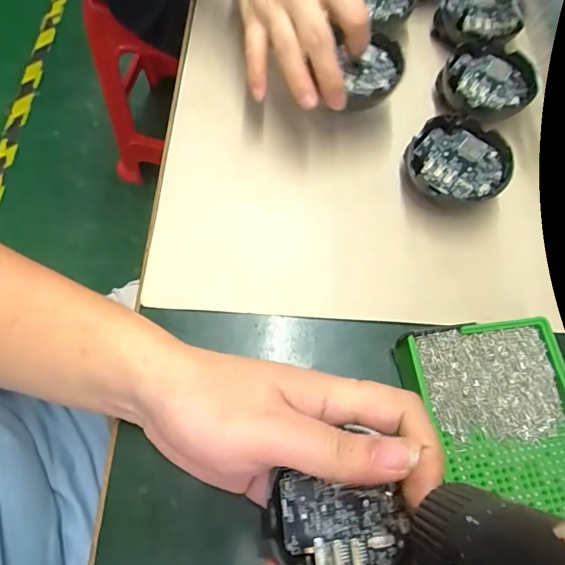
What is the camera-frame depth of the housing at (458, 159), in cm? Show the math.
Edges: (403, 159), (514, 159)
True span across the line of sight ≈ 8.2 cm
Span in the image = 514 - 403 = 111 px
Focal length ≈ 440 px
Distance from the camera = focal length × true span / span in the image = 440 × 8.2 / 111 = 32.5 cm
